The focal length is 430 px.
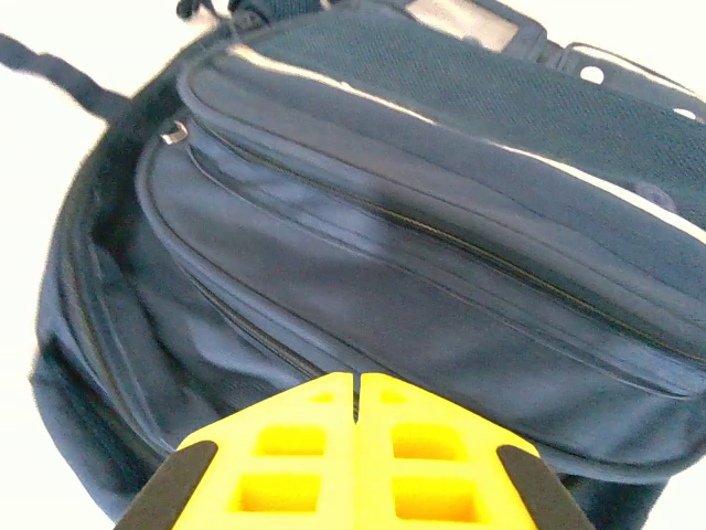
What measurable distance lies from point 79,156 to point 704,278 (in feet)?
1.026

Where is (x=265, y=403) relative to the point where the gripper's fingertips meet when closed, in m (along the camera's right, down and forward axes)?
(-0.016, -0.005, -0.019)

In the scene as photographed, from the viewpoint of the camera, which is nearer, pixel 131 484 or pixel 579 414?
pixel 579 414

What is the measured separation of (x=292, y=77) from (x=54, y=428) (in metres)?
0.186

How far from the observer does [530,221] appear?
0.140 meters

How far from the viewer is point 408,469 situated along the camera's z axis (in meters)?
0.058

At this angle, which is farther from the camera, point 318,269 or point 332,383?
point 318,269

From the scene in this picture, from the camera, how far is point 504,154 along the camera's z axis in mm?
151

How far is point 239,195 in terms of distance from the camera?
0.574ft

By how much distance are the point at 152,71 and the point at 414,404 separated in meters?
0.320

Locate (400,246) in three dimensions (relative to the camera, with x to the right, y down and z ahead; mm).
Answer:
(18, -6, 154)

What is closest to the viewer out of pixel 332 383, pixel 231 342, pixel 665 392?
pixel 332 383

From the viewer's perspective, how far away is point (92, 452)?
186 millimetres

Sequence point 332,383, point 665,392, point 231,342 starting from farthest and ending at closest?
1. point 231,342
2. point 665,392
3. point 332,383

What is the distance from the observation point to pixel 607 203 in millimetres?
140

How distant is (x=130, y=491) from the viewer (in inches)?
7.18

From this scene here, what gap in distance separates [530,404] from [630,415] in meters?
0.030

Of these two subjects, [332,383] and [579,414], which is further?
[579,414]

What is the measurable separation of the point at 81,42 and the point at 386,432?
0.347m

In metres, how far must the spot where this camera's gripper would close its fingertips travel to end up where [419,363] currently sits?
0.054

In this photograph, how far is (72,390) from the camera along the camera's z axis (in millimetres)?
194

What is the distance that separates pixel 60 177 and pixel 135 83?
0.088 metres

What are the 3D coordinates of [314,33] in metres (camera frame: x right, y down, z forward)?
(-0.018, -0.111, 0.208)

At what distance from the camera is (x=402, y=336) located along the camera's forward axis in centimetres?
14.8

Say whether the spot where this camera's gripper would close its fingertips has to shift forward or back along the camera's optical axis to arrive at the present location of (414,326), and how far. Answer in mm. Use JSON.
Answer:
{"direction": "forward", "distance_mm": 53}

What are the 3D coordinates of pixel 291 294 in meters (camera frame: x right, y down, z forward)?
(-0.022, 0.012, 0.160)

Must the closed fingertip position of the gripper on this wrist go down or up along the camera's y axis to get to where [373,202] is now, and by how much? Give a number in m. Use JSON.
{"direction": "up", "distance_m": 0.051}
